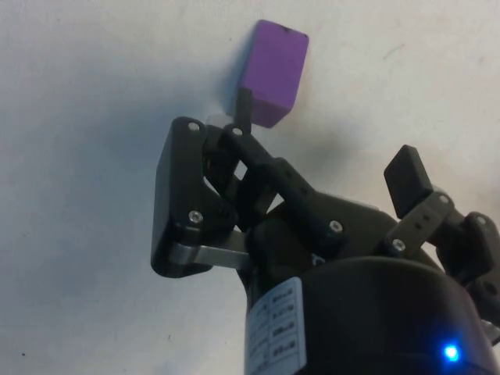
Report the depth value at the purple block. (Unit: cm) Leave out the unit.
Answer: 25.0
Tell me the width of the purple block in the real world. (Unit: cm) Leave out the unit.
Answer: 2.9
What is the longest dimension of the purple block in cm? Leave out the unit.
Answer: 5.5
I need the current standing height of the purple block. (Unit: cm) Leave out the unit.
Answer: 3.0
